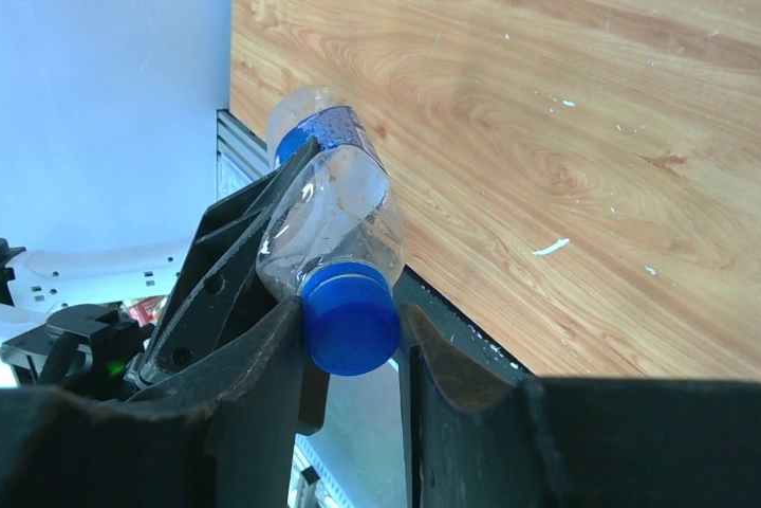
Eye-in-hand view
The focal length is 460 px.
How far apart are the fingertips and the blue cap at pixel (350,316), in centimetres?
About 1.6 centimetres straight-line.
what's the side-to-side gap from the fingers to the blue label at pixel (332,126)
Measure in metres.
From here, 0.014 metres left.
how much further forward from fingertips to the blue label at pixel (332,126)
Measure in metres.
About 0.120 metres.
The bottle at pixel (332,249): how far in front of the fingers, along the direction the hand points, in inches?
1.1 inches from the fingertips.
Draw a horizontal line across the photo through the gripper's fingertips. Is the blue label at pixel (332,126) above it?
Yes.
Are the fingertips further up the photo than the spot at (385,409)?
Yes.
